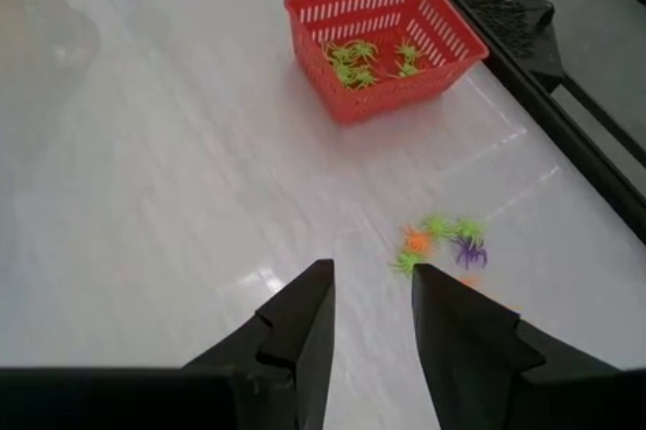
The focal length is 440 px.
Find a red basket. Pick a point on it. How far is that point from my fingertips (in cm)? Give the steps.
Where the fingertips would meet: pixel (382, 277), depth ≈ 10.9 cm
Red basket: pixel (384, 41), depth ≈ 44.4 cm
Ahead = object depth - fingertip depth = 44.4 - 10.9 = 33.5 cm
Right of the fingertips ≈ 3.4 cm
Down from the fingertips ≈ -18.0 cm
Total distance = √(ahead² + right² + down²) = √(33.5² + 3.4² + (-18.0)²) = 38.2 cm
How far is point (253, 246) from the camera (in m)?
0.32
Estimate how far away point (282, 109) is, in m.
0.39
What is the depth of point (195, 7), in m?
0.42
